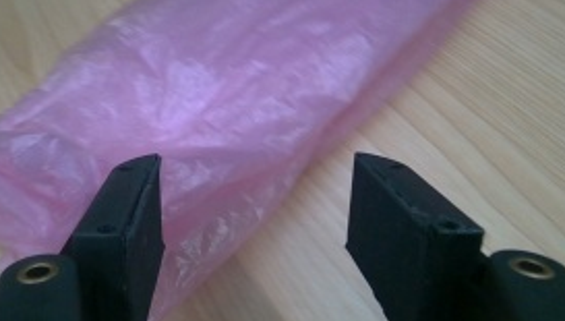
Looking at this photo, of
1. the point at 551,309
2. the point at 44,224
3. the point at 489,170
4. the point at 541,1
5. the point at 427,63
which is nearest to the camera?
the point at 551,309

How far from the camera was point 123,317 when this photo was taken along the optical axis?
68 mm

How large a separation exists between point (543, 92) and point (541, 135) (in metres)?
0.02

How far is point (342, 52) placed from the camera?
177 mm

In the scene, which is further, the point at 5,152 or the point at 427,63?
the point at 427,63

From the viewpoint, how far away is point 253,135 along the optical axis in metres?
0.15

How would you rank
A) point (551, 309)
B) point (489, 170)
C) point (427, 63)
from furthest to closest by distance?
1. point (427, 63)
2. point (489, 170)
3. point (551, 309)

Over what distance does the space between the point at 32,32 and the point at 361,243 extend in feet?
0.57

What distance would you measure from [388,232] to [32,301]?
0.06m

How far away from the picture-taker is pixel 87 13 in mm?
198

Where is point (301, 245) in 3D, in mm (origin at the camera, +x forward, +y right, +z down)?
(147, 5, 27)

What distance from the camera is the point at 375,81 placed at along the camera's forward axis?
18.2cm

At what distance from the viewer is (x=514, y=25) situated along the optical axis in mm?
217

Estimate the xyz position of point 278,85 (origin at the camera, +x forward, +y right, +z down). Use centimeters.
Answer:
(16.4, -0.2, -2.7)

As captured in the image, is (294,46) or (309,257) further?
(294,46)

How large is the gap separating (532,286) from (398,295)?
0.02 meters

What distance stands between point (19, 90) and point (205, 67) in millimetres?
78

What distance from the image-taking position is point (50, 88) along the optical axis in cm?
15.8

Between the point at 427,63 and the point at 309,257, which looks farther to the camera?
the point at 427,63

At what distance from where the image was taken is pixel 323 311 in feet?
0.45

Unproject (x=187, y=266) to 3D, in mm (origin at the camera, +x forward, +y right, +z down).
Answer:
(123, -27, 29)

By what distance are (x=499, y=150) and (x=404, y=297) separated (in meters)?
0.12

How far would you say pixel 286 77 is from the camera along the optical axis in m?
0.17
